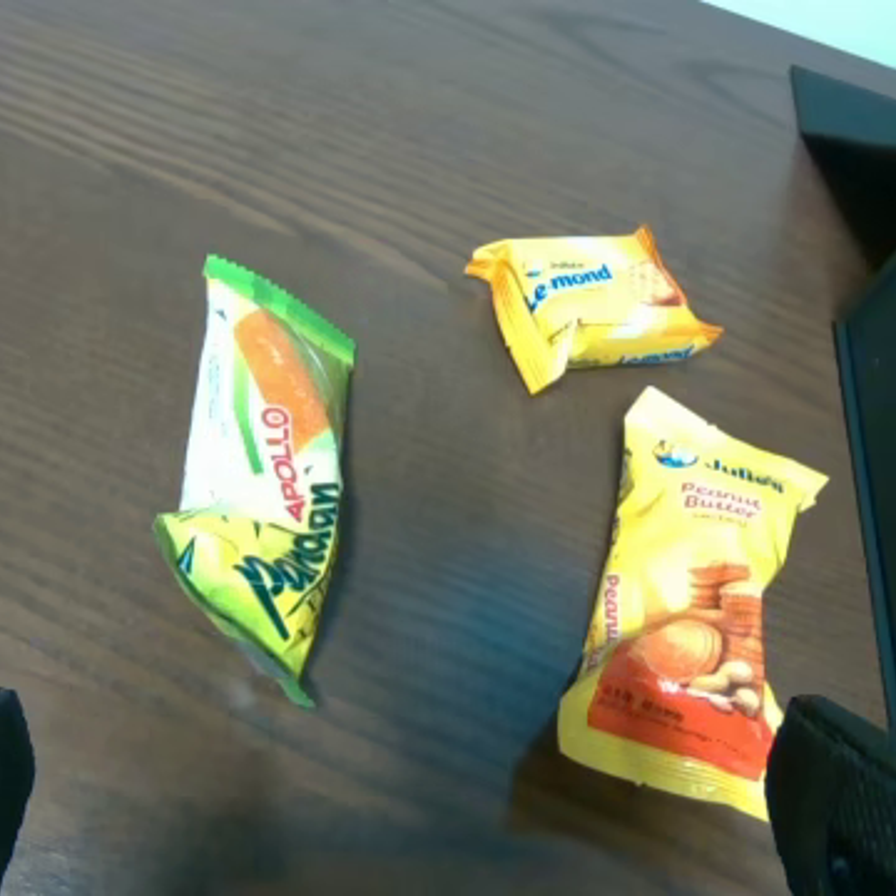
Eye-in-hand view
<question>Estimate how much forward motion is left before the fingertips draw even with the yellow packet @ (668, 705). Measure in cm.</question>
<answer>around 8.0 centimeters</answer>
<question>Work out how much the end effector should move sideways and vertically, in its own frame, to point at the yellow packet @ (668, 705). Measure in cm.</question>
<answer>right by 6.8 centimeters; down by 7.2 centimeters</answer>
